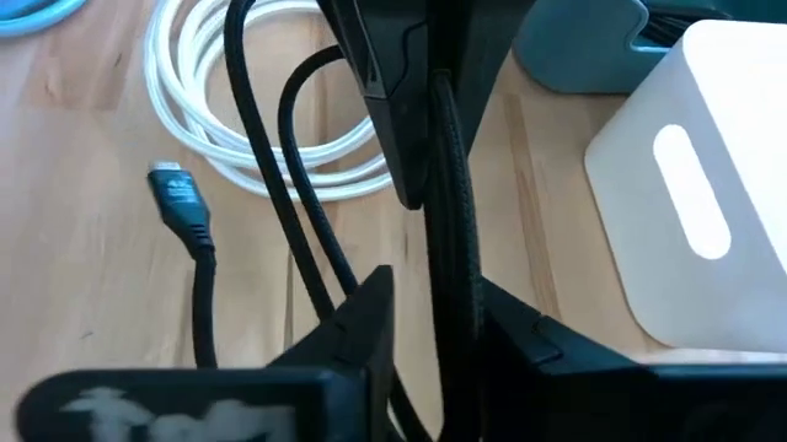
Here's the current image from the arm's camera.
**Question:** Operator check: the white bin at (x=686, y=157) left or right of TCP? Use a full sentence.
**Answer:** In the photo, the white bin is found to the right of the gripper.

**Question:** Which way, up or down in the wrist camera picture, should the jaws move so they point straight at the white bin? Use a full sentence.
**Answer:** Judging by the wrist camera, the tool tip reaches alignment with the white bin by moving up.

**Question:** would 10 centimeters of forward travel leave the gripper short of the white bin
Return a boolean.
**Answer:** false

